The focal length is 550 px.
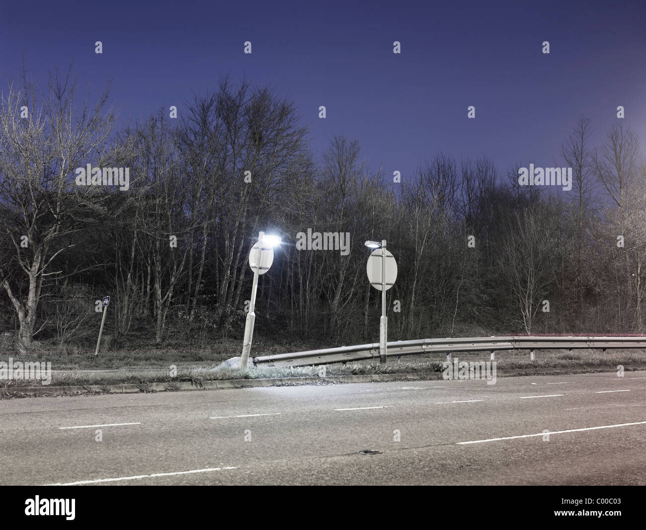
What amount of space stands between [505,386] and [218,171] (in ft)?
72.2

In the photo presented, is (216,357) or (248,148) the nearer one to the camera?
(216,357)

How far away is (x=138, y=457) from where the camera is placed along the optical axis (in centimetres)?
659

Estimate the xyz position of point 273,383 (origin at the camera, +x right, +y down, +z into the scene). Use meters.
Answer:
(-1.28, 3.03, 14.13)

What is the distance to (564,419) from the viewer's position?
9.68m

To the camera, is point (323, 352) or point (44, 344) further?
point (44, 344)

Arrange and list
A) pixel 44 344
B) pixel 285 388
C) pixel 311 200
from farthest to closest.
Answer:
pixel 311 200 > pixel 44 344 > pixel 285 388

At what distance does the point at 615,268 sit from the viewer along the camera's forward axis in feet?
131

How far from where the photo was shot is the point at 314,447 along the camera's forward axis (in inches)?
284

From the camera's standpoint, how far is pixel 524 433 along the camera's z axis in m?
8.38

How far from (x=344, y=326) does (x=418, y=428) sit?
24629 millimetres

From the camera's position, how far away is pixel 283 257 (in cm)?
3781

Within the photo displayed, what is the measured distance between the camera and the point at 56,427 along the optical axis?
8344 millimetres

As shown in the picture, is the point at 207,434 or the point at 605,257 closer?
the point at 207,434

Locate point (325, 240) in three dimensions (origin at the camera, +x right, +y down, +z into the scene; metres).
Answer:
(0.18, -1.57, 35.62)

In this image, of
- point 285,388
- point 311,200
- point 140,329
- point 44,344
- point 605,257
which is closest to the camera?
point 285,388

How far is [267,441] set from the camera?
756 cm

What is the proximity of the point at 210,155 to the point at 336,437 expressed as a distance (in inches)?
1042

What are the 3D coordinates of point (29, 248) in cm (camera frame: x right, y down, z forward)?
(-1239, -69, 2328)

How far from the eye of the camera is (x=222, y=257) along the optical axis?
1363 inches

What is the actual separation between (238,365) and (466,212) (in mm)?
44922

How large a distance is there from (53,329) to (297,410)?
1881 cm
